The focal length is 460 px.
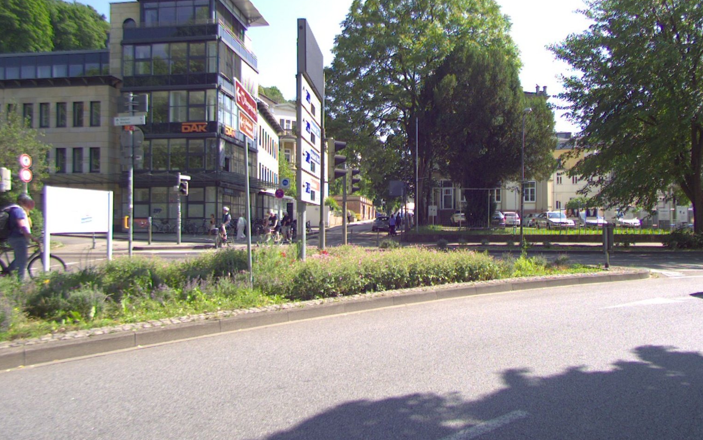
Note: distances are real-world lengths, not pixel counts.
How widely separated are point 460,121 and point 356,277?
20798 mm

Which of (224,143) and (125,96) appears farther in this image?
(224,143)

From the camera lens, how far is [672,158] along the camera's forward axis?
2074 cm

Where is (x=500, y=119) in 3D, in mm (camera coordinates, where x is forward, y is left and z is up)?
(26933, -8897, 5714)

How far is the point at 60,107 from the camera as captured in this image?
35881 mm

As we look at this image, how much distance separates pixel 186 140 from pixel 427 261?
91.8 feet

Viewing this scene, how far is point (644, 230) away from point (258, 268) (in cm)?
2947

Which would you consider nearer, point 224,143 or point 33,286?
point 33,286

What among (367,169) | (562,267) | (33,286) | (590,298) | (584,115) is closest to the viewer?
(33,286)

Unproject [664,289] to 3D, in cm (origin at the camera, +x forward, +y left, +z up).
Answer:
(892, -623, -133)

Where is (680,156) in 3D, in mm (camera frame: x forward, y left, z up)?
(21996, -16243, 2993)

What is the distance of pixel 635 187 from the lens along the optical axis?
20642 mm

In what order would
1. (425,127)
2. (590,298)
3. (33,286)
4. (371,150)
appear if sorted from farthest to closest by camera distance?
(371,150) > (425,127) > (590,298) > (33,286)

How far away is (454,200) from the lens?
164ft

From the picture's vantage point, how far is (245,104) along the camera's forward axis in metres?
7.95

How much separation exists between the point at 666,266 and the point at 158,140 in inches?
1248

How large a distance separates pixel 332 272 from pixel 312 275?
376mm

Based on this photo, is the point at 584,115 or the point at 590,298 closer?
the point at 590,298

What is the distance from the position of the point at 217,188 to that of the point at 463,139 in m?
17.6

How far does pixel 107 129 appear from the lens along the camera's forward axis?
114 feet

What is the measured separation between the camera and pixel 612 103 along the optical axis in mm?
21269

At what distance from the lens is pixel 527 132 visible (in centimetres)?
2753

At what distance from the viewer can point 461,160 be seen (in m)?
32.2
